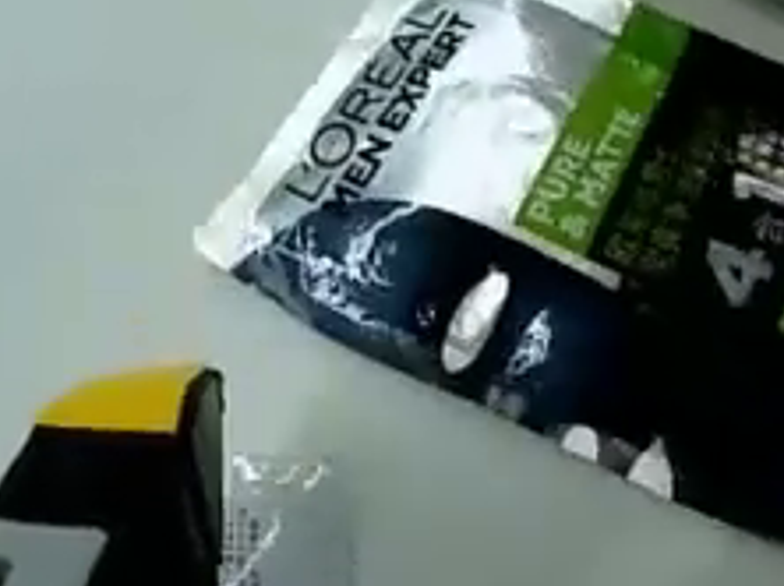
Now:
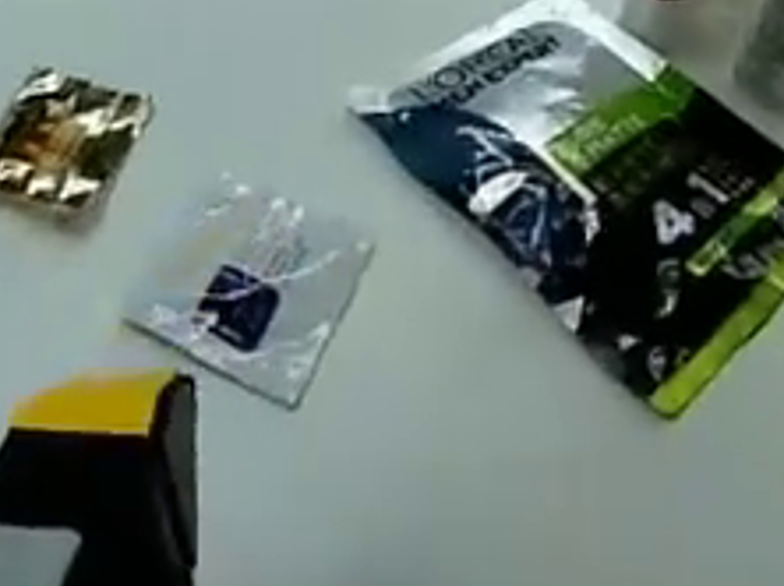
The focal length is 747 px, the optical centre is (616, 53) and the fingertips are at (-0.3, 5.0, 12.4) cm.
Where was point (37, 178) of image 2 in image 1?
out of view
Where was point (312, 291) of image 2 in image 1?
[291, 578]
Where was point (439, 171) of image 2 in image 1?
[381, 314]
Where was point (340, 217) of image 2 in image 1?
[276, 443]
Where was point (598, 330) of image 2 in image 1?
[692, 477]
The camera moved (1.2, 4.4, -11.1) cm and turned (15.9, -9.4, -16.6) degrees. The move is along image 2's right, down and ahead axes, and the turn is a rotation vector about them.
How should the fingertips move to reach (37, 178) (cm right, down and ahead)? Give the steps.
Match in image 1: out of view, so can't triangulate
Estimated depth ≈ 20.2 cm
Right of the camera ≈ -20.4 cm
Down from the camera ≈ 4.4 cm
From the fingertips = (right, down, depth) − fingertips = (-20.4, 4.4, 20.2) − (-0.3, 5.0, 12.4) = (-20.1, -0.6, 7.8) cm
Between the fingers? no
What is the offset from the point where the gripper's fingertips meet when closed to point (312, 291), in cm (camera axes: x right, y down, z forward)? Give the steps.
Match in image 1: (291, 578)
Lens distortion: too large to triangulate
Estimated depth ≈ 20.7 cm
Right of the camera ≈ -9.3 cm
Down from the camera ≈ 7.3 cm
From the fingertips = (right, down, depth) − fingertips = (-9.3, 7.3, 20.7) − (-0.3, 5.0, 12.4) = (-9.0, 2.3, 8.3) cm
Between the fingers? no
